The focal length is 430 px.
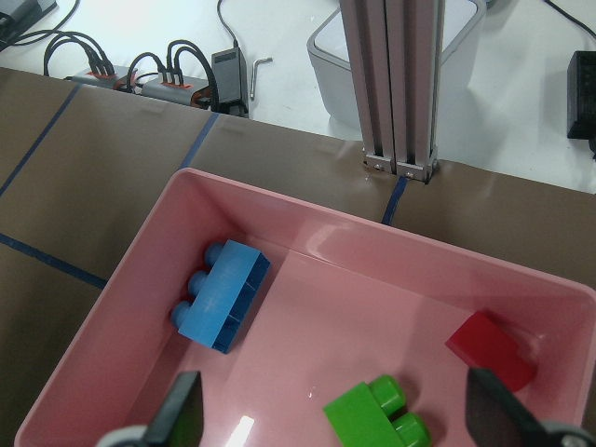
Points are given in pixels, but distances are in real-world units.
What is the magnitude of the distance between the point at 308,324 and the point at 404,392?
9.7 cm

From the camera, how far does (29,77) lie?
65.9 cm

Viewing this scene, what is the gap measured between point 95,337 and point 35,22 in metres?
0.78

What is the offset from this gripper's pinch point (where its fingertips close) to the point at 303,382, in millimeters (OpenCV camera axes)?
(-9, 77, 207)

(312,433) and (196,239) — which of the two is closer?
(312,433)

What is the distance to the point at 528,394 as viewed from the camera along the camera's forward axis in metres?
0.32

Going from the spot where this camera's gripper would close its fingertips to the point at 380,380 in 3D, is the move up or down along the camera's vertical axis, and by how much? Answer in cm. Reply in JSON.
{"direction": "down", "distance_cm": 6.2}

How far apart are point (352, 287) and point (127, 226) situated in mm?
266

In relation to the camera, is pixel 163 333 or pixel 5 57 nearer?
pixel 163 333

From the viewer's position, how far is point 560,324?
29.4 cm

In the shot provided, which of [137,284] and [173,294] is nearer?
[137,284]

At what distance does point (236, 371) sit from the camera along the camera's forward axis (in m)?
0.38

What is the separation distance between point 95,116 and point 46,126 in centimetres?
7.9

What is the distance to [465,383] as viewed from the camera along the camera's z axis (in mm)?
339

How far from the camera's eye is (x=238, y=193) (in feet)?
1.17

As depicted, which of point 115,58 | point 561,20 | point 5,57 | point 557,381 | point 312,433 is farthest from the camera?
point 5,57

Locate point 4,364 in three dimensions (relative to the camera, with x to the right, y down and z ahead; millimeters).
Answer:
(-308, 147, 448)

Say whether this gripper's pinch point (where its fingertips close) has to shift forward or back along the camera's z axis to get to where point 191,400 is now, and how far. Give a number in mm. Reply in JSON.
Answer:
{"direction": "back", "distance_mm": 29}

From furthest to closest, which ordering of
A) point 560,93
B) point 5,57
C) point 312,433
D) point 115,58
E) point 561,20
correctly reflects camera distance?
point 5,57
point 115,58
point 561,20
point 560,93
point 312,433

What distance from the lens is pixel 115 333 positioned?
1.149 feet

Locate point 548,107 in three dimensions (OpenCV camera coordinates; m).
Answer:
(0.295, -0.138, 0.513)

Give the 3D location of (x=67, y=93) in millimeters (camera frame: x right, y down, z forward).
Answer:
(-333, -186, 618)

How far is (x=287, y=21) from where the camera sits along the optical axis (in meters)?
0.69

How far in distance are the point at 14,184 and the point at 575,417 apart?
63.6cm

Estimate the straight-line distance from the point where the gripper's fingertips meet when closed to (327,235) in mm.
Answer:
197

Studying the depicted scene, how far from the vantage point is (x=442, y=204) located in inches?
16.03

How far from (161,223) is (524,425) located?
31.4 centimetres
